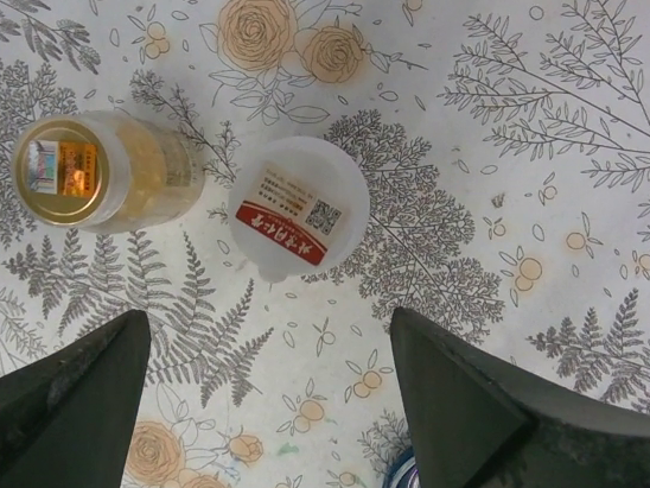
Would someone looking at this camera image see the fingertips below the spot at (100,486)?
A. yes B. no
B
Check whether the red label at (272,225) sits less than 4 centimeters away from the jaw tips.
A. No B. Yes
B
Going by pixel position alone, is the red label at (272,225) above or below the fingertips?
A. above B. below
A
